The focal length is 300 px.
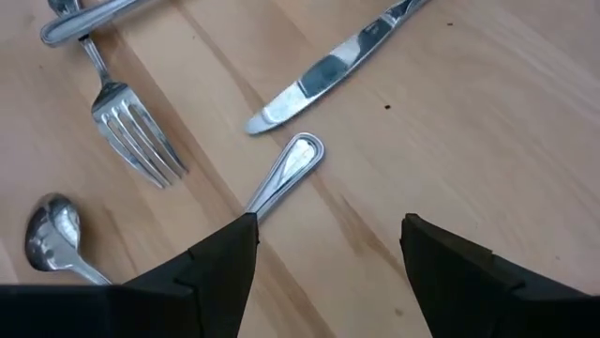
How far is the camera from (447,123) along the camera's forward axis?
16.1 centimetres

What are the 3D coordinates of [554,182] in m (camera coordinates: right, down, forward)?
(0.123, 0.006, 0.146)

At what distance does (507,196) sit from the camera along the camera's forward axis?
0.148 m

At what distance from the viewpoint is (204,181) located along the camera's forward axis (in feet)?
0.586

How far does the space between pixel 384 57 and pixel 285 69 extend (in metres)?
0.059

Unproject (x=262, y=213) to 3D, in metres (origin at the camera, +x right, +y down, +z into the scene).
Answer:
(-0.022, 0.024, 0.168)

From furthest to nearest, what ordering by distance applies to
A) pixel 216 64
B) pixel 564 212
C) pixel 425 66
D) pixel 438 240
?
pixel 216 64 → pixel 425 66 → pixel 564 212 → pixel 438 240

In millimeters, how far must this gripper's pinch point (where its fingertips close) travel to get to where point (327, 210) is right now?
54

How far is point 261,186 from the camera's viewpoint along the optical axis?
0.171 metres

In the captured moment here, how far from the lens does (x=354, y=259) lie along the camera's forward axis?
0.155m

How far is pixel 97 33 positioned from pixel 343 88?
186 mm

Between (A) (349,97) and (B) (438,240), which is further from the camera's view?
(A) (349,97)

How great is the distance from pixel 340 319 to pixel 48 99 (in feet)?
0.803

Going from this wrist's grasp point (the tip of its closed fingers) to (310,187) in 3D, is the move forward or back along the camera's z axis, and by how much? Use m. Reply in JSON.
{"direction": "forward", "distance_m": 0.058}

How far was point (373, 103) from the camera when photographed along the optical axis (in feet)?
0.561

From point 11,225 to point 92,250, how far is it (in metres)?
0.066

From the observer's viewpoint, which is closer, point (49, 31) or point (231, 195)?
point (231, 195)

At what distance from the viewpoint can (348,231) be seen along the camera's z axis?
0.519 ft

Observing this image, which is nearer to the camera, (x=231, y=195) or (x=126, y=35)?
(x=231, y=195)

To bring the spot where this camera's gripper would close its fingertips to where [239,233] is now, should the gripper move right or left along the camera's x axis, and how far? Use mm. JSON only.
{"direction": "left", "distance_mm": 28}

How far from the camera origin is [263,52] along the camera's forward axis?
0.191 metres

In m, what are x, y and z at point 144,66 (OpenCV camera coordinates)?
(-0.107, -0.071, 0.206)

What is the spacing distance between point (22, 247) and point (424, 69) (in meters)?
0.268

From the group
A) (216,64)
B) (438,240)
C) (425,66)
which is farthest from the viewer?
(216,64)

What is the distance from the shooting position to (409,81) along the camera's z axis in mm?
170

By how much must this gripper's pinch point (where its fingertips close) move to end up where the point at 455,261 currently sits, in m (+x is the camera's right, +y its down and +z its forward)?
(0.027, 0.003, -0.036)

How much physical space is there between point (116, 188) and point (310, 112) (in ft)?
0.425
